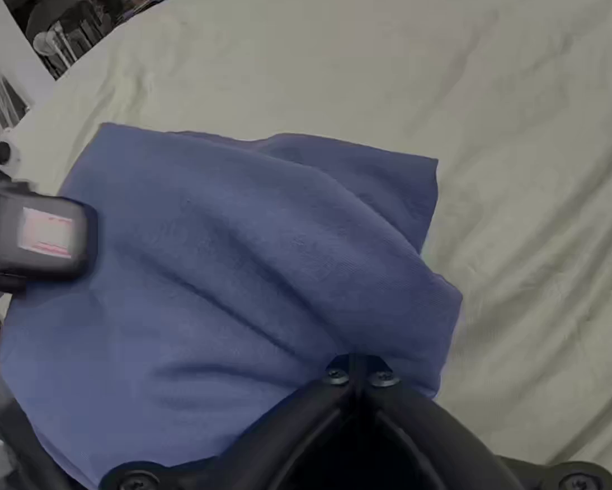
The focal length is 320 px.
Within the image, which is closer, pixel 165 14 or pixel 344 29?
pixel 344 29

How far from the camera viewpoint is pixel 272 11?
326 millimetres

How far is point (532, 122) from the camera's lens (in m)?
0.127

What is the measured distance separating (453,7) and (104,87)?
508 millimetres

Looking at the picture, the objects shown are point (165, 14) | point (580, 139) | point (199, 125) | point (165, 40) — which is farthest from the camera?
point (165, 14)

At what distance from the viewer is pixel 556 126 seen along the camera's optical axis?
121 millimetres

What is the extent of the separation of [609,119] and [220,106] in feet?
0.874

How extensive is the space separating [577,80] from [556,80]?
0.050 ft

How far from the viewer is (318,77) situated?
0.673 feet

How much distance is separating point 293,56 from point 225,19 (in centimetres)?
23.9

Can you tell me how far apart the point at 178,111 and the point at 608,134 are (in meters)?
0.315

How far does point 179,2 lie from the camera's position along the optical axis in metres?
0.672

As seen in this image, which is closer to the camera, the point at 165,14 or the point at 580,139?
the point at 580,139

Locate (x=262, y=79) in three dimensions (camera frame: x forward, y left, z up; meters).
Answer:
(0.230, 0.038, 0.130)

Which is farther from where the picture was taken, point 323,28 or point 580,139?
point 323,28

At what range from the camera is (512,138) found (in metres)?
0.131

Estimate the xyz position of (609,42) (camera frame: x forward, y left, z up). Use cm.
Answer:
(12.8, -22.5, 15.3)

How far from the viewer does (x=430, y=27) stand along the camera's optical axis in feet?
0.650

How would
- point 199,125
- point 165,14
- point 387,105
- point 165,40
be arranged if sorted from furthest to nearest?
point 165,14 > point 165,40 > point 199,125 > point 387,105

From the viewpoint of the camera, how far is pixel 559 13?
161 millimetres

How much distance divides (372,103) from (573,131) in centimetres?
11.6

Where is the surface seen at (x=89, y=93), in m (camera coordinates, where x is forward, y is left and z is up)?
(0.442, 0.393, 0.250)

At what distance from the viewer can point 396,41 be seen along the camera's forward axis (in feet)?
0.655
